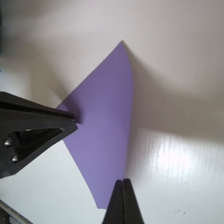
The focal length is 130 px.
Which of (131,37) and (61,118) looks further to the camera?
(61,118)

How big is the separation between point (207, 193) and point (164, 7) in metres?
0.15

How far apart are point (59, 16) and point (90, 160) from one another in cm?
15.6

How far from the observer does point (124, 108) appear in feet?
0.44

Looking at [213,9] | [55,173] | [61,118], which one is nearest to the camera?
[213,9]

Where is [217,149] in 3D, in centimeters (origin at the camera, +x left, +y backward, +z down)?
(-8.8, -10.5, 2.9)

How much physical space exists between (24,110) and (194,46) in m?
0.16

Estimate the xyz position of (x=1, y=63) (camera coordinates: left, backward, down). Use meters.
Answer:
(0.166, -0.211, -0.068)

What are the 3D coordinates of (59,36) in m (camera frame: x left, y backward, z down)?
(0.056, -0.148, -0.077)

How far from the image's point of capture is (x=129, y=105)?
5.14 inches

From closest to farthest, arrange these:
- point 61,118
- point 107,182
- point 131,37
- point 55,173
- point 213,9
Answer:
point 213,9
point 131,37
point 61,118
point 107,182
point 55,173

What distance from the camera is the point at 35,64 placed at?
0.572ft

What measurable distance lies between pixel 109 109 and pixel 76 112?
46 mm

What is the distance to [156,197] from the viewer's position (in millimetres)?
140

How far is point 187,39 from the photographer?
0.10m

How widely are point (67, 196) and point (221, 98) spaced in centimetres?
24.2

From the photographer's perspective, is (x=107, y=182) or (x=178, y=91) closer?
(x=178, y=91)

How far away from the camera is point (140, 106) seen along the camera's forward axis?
0.412 ft

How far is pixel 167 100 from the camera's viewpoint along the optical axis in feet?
0.37

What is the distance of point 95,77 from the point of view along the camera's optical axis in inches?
5.51

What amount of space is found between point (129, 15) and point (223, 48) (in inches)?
3.01

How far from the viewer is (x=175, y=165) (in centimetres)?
12.3

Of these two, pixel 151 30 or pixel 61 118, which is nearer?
pixel 151 30
